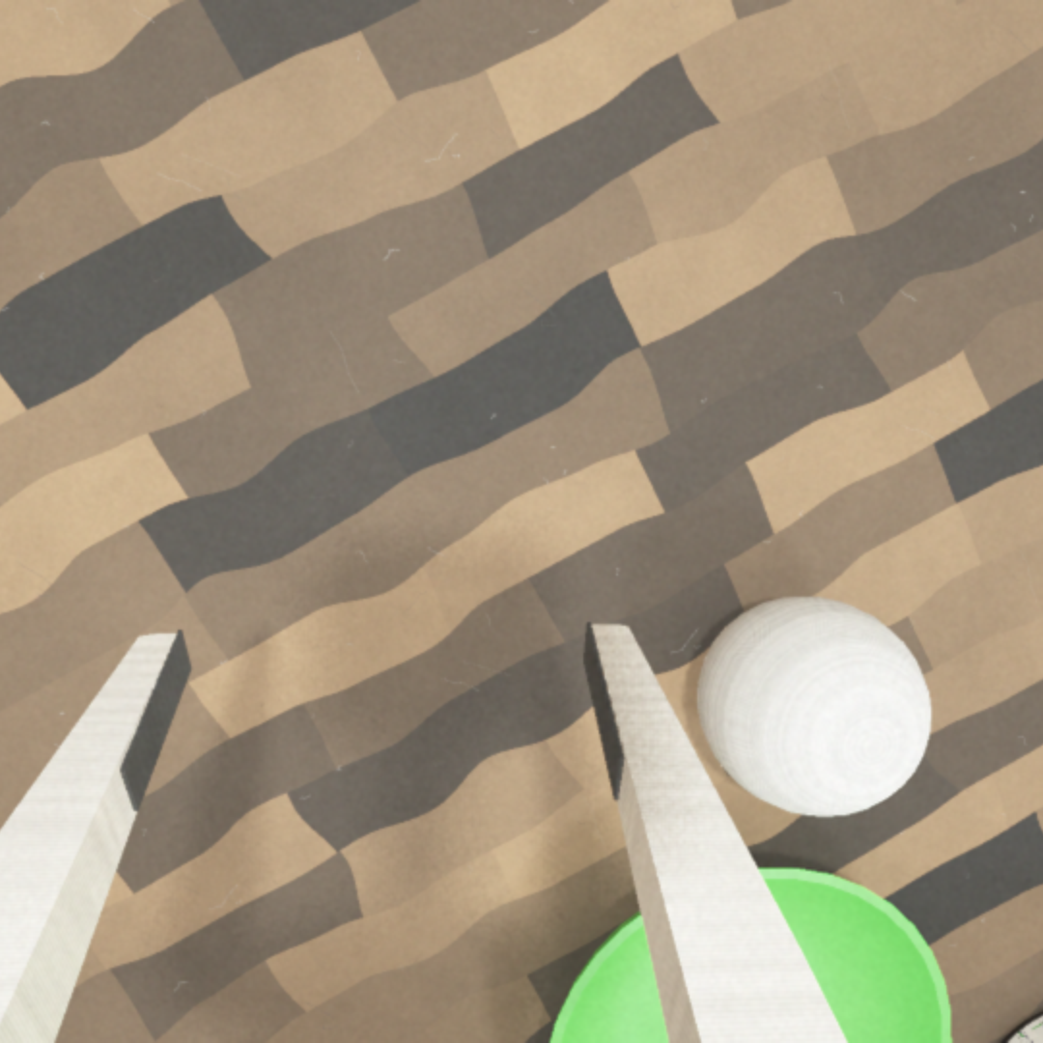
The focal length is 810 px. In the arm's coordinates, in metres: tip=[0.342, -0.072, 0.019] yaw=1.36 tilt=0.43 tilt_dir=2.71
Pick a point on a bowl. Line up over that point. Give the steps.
Bowl: pixel (841, 951)
Going straight down, the gripper lands at: (377, 533)
Gap right in the image ≈ 0.142 m
Gap up in the image ≈ -0.139 m
Image right, in the arm's axes = (cos(yaw), sin(yaw)) = (cos(1.36), sin(1.36)) = (0.209, 0.978)
Image up, in the arm's axes = (-sin(yaw), cos(yaw)) = (-0.978, 0.209)
Move = gap right × image right + gap up × image up = 0.142 × (0.209, 0.978) + (-0.139) × (-0.978, 0.209) = (0.166, 0.110) m
New position = tip + move = (0.342, -0.072) + (0.166, 0.110) = (0.508, 0.038) m
Length of the move = √(0.166² + 0.110²) = 0.199 m
Lined up to begin with (within 0.02 m)? 0.199 ≥ 0.02, so no
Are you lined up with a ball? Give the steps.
Ball: pixel (814, 705)
Going straight down, the gripper lands at: (377, 533)
Gap right in the image ≈ 0.103 m
Gap up in the image ≈ -0.037 m
Image right, in the arm's axes = (cos(yaw), sin(yaw)) = (cos(1.36), sin(1.36)) = (0.209, 0.978)
Image up, in the arm's axes = (-sin(yaw), cos(yaw)) = (-0.978, 0.209)
Move = gap right × image right + gap up × image up = 0.103 × (0.209, 0.978) + (-0.037) × (-0.978, 0.209) = (0.058, 0.093) m
New position = tip + move = (0.342, -0.072) + (0.058, 0.093) = (0.400, 0.021) m
Length of the move = √(0.058² + 0.093²) = 0.110 m
Lined up (within 0.02 m)? 0.110 ≥ 0.02, so no
